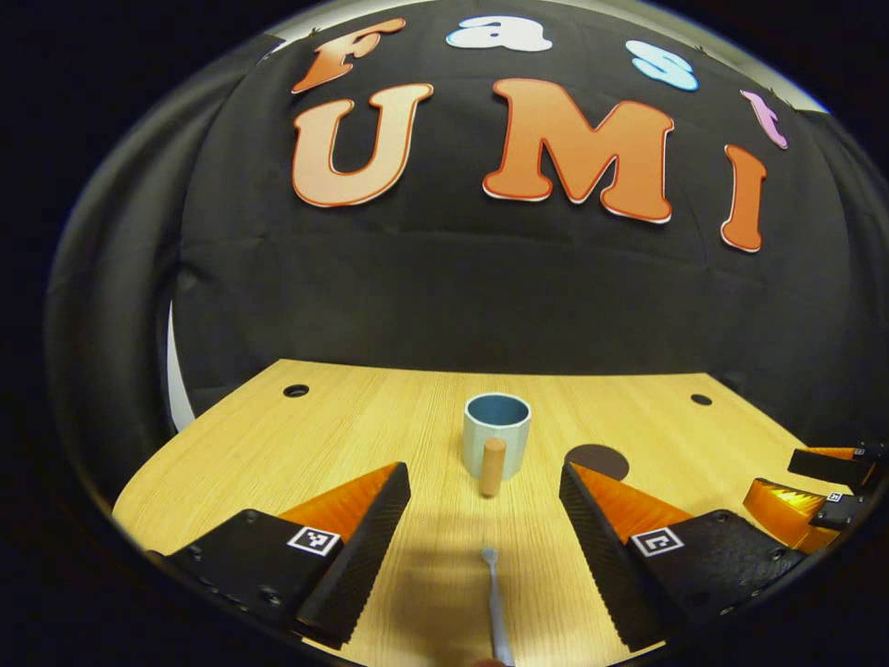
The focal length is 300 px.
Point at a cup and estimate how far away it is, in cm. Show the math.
Position in the image: (496, 410)
Edge pixels: (463, 434), (527, 437)
Size in pixels = sqrt((527 - 463)^2 + (437 - 434)^2) = 64 px
True size: about 7.4 cm
Depth = focal length * true size / size in pixels = 300 * 7.4 / 64 = 34.7 cm
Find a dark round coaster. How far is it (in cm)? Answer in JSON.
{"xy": [594, 457], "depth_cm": 38.9}
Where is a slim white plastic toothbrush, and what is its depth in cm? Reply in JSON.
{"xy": [488, 554], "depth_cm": 23.3}
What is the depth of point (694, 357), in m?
0.589
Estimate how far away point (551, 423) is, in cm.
47.0
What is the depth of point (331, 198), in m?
0.446
